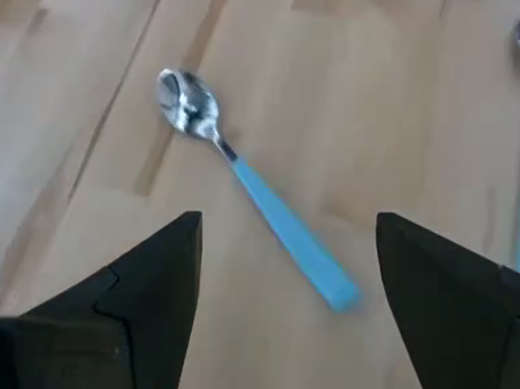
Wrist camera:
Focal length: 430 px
Input: Can you tell how far the light-blue handle at (250, 183) is from the camera?
(a) 115 mm (b) 219 mm
Output: b
Input: Could you work out how far sideways the hand must move to line up with the light-blue handle at (250, 183)?
Output: 11 mm to the left
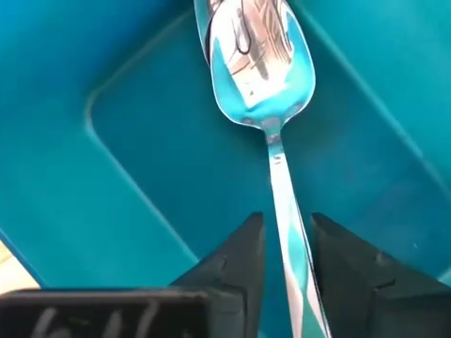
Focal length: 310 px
Input: Can you tell how far the spoon at (262, 65) is from the camera?
(a) 107 mm (b) 71 mm (c) 163 mm
Output: a
Input: Could you work out how far sideways the hand must move to line up with the spoon at (262, 65)?
Output: 9 mm to the left
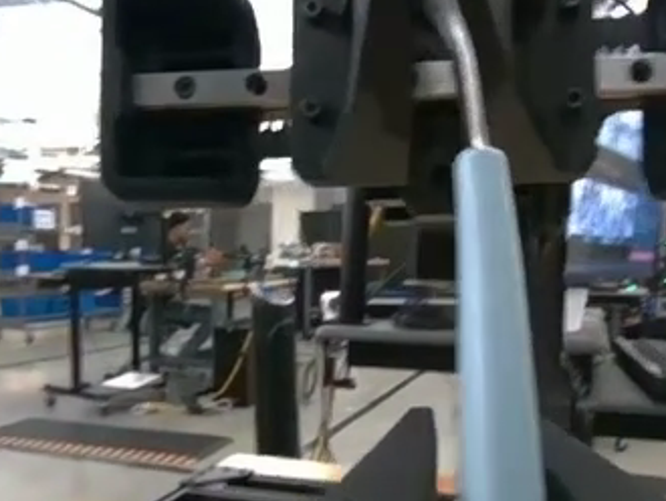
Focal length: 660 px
Input: Can you tell how far the light-blue handle at (497, 455) is from the camera?
(a) 108 mm (b) 77 mm (c) 55 mm
Output: b
